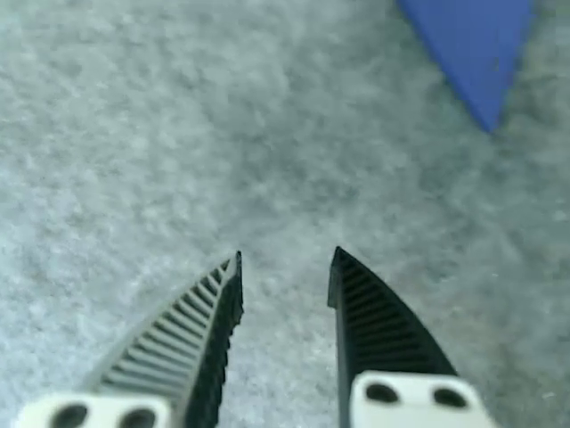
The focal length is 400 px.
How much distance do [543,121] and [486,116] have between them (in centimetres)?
2.3

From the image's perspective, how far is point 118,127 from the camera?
0.417 ft

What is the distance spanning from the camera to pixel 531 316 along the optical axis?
0.145 metres

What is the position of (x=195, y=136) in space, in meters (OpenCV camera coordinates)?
(-0.028, -0.025, 0.127)

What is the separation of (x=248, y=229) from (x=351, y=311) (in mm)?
50

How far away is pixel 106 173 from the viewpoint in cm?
13.2

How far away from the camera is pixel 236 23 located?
11.6 centimetres

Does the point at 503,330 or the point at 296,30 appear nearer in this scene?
the point at 296,30

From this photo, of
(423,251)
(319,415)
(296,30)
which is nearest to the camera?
(296,30)

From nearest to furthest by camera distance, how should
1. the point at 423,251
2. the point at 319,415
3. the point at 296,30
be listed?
the point at 296,30, the point at 423,251, the point at 319,415

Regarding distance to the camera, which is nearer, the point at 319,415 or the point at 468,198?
the point at 468,198

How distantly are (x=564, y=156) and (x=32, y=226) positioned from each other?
176 millimetres

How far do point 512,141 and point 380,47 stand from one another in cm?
5.0

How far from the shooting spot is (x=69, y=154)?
0.130m

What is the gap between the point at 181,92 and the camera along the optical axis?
0.403 ft

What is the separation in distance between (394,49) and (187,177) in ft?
0.245

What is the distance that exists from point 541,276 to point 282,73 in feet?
0.365

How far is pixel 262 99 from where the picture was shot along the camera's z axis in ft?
0.404

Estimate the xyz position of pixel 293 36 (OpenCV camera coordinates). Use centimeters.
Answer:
(0.3, -5.2, 11.7)

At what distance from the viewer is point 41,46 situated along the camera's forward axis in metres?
0.119

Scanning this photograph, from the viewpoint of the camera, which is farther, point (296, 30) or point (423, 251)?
point (423, 251)

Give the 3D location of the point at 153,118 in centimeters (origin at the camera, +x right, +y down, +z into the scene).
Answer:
(-4.1, -3.0, 12.6)

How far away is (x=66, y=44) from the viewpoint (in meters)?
0.119
